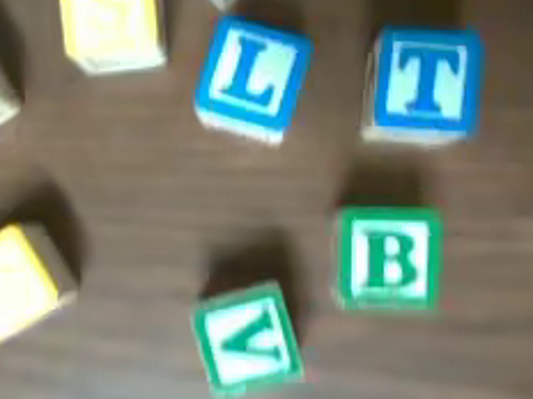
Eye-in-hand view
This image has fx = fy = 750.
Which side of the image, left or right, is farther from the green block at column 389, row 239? left
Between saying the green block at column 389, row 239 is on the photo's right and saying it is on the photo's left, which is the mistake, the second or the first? the second
